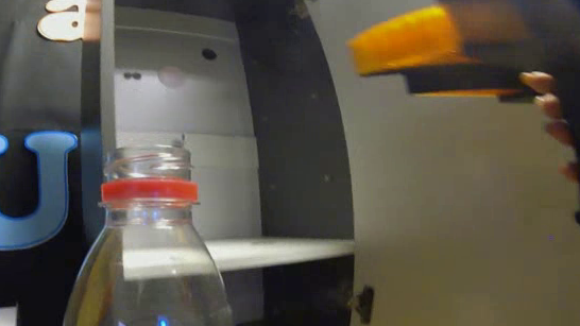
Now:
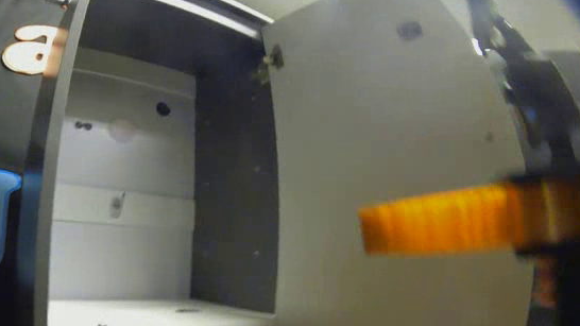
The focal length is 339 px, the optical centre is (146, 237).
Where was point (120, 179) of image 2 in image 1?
[178, 123]
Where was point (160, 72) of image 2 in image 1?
[199, 21]
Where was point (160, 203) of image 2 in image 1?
[221, 142]
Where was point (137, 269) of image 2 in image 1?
[205, 209]
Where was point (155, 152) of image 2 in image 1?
[208, 94]
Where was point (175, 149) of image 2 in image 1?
[228, 89]
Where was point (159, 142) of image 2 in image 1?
[211, 85]
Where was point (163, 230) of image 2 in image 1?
[228, 172]
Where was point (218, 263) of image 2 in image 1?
[287, 195]
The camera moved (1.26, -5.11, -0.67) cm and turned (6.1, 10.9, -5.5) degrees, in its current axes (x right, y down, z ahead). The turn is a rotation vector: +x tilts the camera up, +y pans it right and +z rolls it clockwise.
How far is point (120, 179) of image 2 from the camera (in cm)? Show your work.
Match in image 1: (178, 123)
Lens distortion: too large to triangulate
Depth by eye ≈ 68.3 cm
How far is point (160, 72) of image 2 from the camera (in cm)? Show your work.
Match in image 1: (199, 21)
Lens distortion: too large to triangulate
Depth by eye ≈ 74.6 cm
